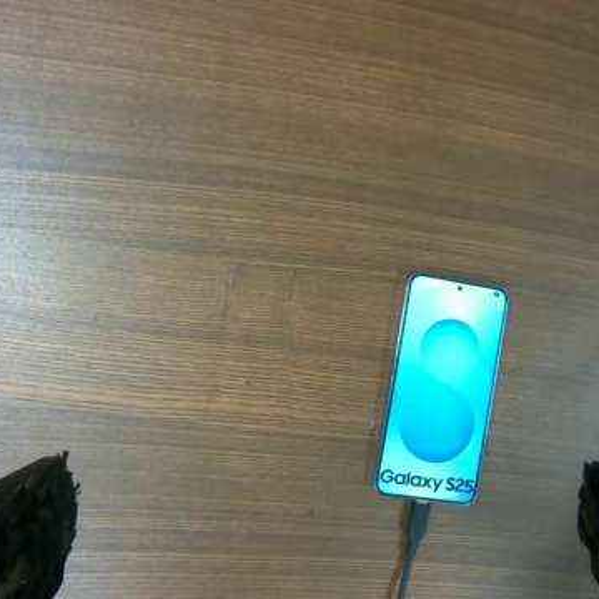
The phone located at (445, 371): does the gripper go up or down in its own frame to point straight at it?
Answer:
down
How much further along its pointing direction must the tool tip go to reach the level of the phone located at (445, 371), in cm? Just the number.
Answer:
22.8
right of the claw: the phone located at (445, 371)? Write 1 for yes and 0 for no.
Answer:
1
